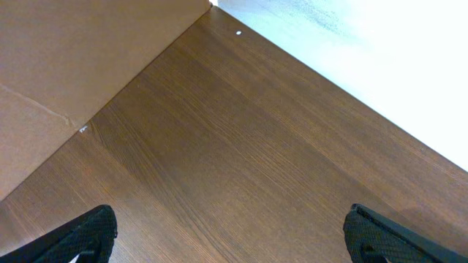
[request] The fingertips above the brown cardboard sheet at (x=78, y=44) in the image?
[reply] No.
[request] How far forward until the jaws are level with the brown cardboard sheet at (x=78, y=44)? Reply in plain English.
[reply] Only counting the approach direction, the brown cardboard sheet is forward of the fingertip plane by 34.5 cm.
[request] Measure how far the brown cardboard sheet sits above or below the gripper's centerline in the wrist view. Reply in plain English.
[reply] In the gripper's frame, the brown cardboard sheet sits relative to its pointing line, up or down, at 3.1 cm up.
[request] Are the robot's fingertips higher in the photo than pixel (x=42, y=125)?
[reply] No.
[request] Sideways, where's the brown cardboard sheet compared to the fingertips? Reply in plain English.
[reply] The side offset from the fingertips to the brown cardboard sheet works out to 26.1 cm to the left.
